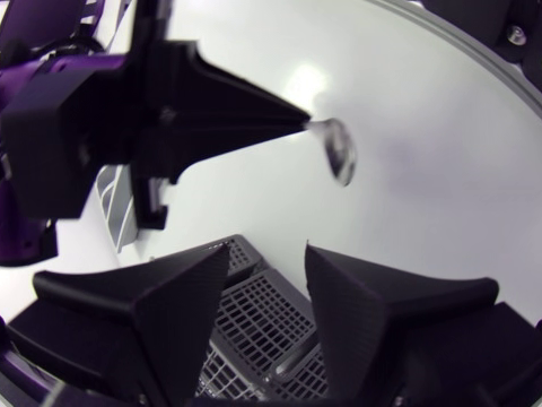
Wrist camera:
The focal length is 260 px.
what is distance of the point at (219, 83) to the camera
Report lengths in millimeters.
103 mm
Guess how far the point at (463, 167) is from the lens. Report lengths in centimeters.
15.1 cm
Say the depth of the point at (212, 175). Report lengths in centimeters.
33.2 cm
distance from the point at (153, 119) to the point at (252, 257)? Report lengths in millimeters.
208 mm
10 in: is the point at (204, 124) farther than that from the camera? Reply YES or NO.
NO
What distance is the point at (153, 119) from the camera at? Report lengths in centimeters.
11.0 cm
